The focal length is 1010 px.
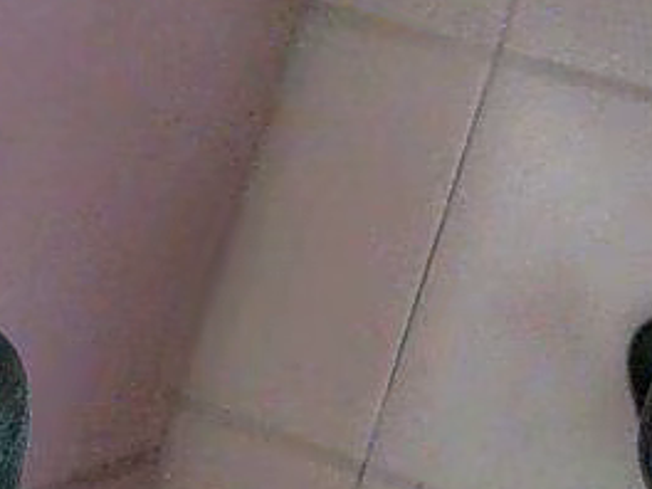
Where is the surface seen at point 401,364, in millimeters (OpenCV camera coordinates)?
(50, 82, 683)

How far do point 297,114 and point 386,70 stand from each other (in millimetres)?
68

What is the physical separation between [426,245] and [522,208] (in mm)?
67

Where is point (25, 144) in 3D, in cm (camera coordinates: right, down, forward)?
(-12.0, -3.9, 39.6)

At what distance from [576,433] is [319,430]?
17.4 cm

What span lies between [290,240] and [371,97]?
0.369 ft

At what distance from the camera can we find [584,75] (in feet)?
2.17

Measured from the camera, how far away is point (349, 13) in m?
0.70

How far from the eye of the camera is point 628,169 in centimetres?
65.3

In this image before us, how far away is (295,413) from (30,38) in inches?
15.38

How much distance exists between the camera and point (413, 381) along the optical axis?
0.68m

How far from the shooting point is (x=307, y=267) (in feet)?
2.30

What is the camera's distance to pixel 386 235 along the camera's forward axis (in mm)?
689

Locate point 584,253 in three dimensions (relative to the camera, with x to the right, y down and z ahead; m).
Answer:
(0.166, 0.007, 0.659)

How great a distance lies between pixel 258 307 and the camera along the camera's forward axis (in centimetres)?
71.0

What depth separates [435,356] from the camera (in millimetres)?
679

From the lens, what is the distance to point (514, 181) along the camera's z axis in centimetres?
67.0
